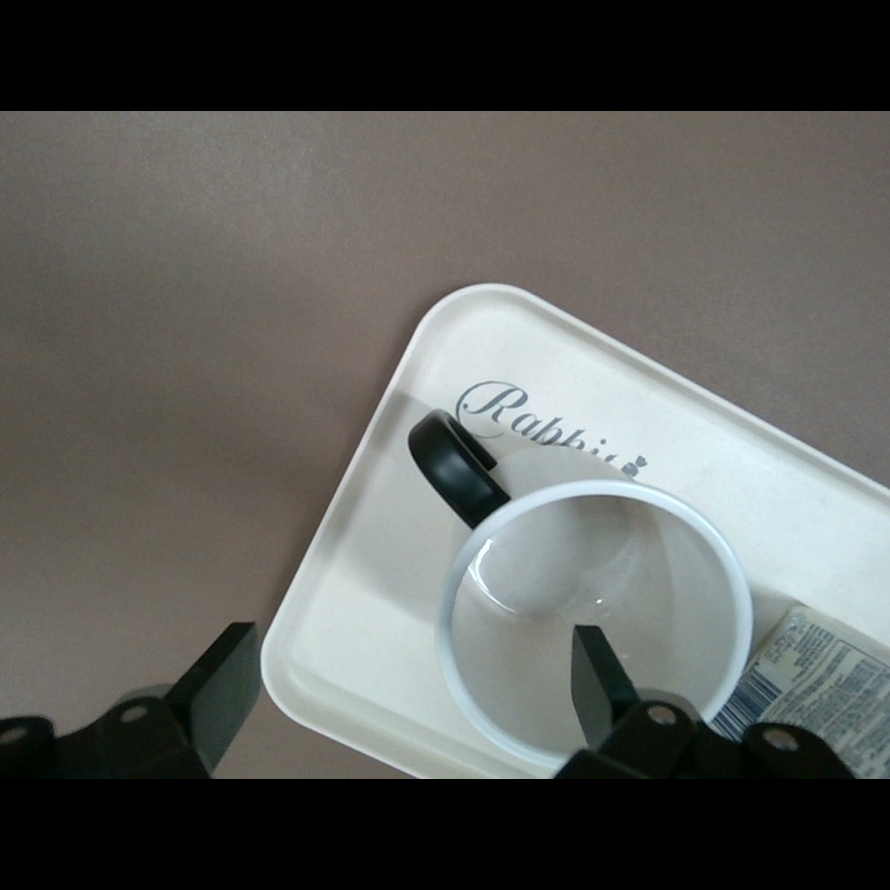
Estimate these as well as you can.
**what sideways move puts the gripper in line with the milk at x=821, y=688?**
161 millimetres right

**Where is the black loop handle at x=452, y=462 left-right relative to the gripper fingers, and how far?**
11 millimetres right

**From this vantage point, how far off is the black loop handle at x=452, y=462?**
about 169 millimetres

